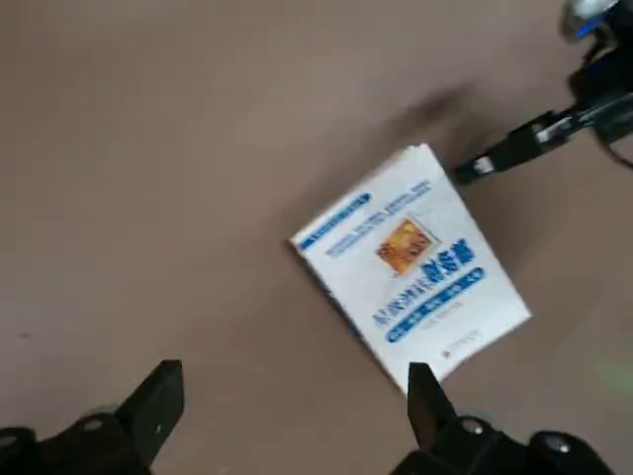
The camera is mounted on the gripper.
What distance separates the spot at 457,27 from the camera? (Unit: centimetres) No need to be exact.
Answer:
47 cm
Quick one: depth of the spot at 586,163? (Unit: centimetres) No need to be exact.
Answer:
54 cm
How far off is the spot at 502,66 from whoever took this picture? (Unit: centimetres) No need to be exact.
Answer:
49 cm
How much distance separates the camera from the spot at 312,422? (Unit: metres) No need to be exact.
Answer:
0.41 m
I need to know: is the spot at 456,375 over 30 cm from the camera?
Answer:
yep
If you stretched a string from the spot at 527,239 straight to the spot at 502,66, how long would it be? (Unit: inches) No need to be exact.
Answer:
9 in
